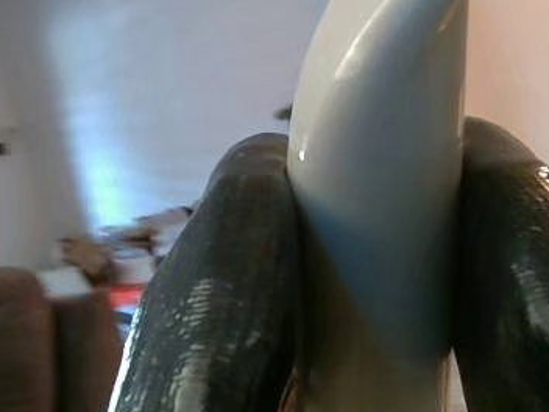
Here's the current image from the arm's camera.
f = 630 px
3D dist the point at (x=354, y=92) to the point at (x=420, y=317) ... 0.031m
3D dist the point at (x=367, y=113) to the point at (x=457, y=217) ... 0.018m
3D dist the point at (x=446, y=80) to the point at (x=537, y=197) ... 0.016m
